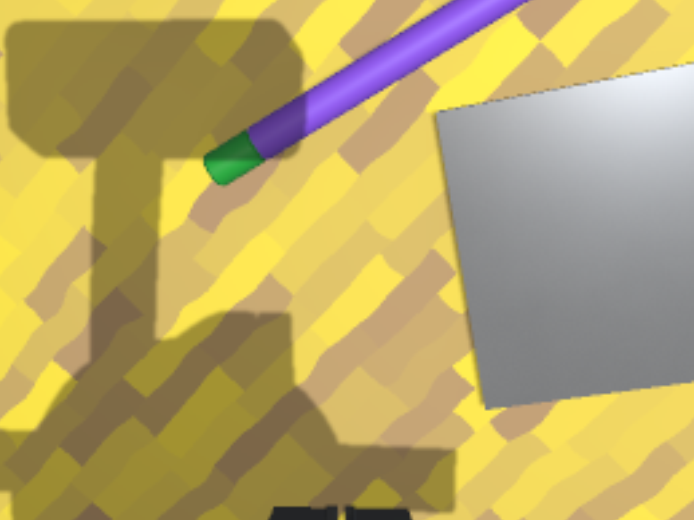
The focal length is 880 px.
How far would I have to move to get from the pen seen at <470, 14> to the tile seen at <625, 231> in a straight line, in inches? A rough figure will do.
About 3 inches.

Estimate how far from the lens the pen seen at <470, 14> is. (Unit: inches) A rough figure will do.
About 9 inches.

How far away does the tile seen at <625, 231> sit from the point where this was shot, in inches? A rough figure will do.
About 9 inches.

